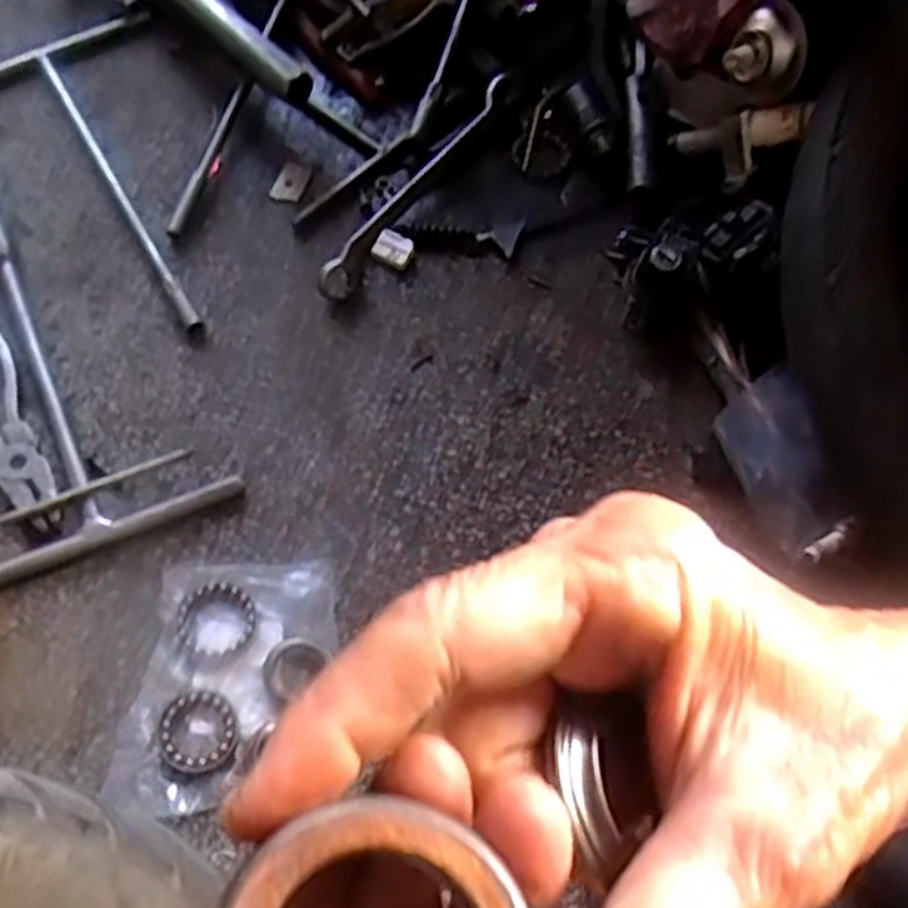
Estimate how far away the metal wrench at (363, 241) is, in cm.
62.6
